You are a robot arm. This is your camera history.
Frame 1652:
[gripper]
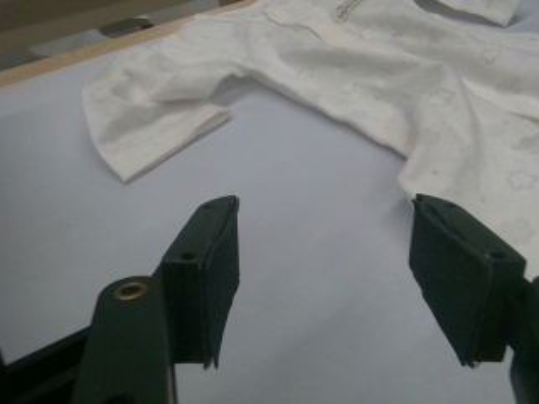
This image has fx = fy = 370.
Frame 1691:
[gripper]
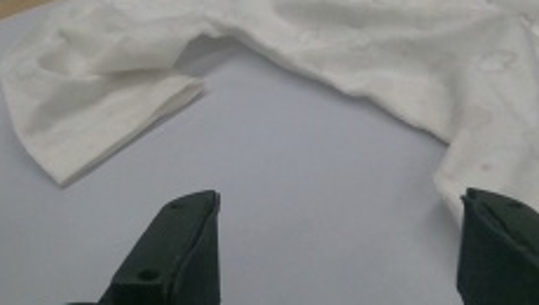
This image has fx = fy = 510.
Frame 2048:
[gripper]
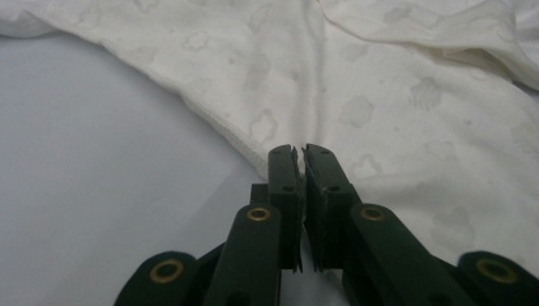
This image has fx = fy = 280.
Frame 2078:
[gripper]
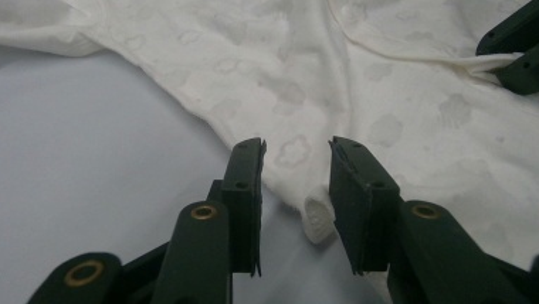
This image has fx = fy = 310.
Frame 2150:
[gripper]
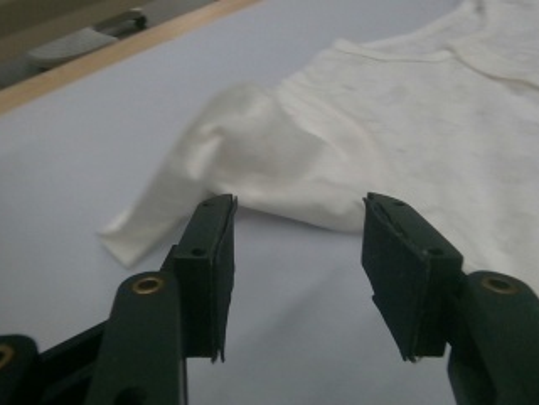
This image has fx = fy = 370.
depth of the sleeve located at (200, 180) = 154 mm.
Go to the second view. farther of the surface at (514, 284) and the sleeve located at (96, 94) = The sleeve located at (96, 94).
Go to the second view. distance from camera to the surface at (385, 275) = 169 mm.
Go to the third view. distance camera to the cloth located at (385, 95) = 137 mm.
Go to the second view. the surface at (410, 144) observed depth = 218 mm.
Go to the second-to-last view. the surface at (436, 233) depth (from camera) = 62 mm.
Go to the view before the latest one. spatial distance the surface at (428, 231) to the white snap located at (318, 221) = 42 mm.
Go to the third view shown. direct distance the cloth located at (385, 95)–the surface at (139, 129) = 117 mm.
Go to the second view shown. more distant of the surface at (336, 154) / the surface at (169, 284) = The surface at (336, 154).
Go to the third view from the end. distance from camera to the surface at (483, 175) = 102 mm.
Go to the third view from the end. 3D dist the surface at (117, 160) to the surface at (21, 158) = 41 mm.
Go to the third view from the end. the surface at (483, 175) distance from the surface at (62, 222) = 156 mm.
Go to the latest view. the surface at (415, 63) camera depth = 233 mm.
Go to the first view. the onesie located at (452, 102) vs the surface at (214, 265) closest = The surface at (214, 265).
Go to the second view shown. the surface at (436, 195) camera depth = 194 mm.
